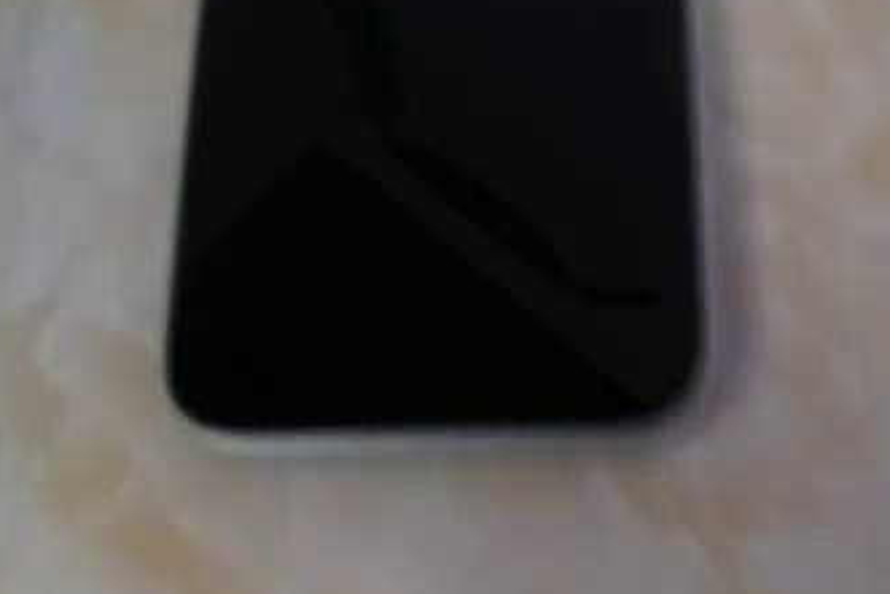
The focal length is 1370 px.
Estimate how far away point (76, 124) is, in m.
0.20
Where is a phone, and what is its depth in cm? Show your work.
Position in the image: (442, 237)
Endpoints: (189, 118), (695, 118)
Apparent span = 695 − 189 = 506 px
Actual span ≈ 7.0 cm
Distance = focal length × actual span / apparent span = 1370 × 7.0 / 506 = 19.0 cm
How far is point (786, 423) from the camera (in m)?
0.17
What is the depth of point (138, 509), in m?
0.18
